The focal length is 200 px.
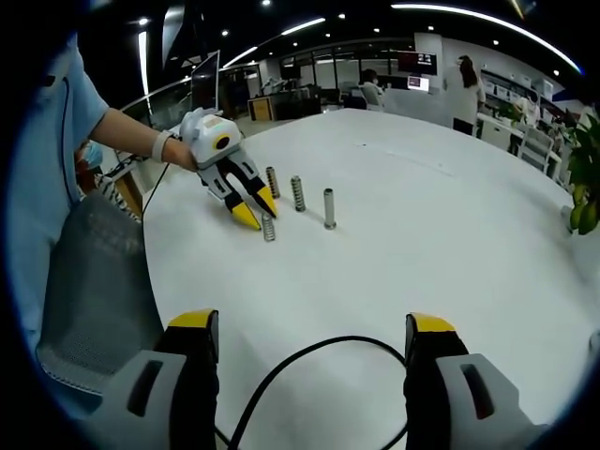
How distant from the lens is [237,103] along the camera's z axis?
4.521 meters

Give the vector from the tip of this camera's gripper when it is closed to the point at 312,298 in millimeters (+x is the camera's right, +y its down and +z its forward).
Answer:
(1, 11, 74)

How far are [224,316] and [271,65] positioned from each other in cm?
627.3

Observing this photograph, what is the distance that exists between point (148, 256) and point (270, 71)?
20.012 ft

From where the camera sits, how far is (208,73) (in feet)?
1.588

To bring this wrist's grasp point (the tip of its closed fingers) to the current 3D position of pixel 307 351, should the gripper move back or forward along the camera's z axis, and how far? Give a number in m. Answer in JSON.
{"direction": "forward", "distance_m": 0.032}

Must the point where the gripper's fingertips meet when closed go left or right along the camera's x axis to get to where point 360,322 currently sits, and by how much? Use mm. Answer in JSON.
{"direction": "right", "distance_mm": 47}

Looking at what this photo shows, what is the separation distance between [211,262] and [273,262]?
92mm

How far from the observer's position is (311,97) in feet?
14.015

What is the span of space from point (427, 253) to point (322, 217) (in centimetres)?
15.9

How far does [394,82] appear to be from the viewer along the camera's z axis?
11.066 ft

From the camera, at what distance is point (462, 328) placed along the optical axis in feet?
0.455

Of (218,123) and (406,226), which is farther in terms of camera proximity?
(406,226)

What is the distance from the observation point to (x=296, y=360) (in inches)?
5.97

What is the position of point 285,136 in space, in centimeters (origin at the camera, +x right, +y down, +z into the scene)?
(-8.2, -33.7, 66.5)

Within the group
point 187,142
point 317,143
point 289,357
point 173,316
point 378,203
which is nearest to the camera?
point 289,357

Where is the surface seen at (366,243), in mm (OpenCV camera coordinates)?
(75, 18, 247)

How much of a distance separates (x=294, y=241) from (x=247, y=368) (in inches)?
6.68

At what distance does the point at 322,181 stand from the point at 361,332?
0.935 ft

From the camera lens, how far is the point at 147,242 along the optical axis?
0.309 m

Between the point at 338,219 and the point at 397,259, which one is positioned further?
the point at 338,219

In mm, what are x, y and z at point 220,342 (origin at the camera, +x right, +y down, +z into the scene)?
(-90, 118, 167)

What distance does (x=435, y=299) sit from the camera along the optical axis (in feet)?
0.566

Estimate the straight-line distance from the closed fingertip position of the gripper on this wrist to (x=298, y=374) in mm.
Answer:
70

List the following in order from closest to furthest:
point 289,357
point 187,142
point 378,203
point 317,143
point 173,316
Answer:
point 289,357
point 173,316
point 187,142
point 378,203
point 317,143

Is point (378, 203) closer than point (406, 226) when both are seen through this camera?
No

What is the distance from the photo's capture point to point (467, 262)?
19.5 centimetres
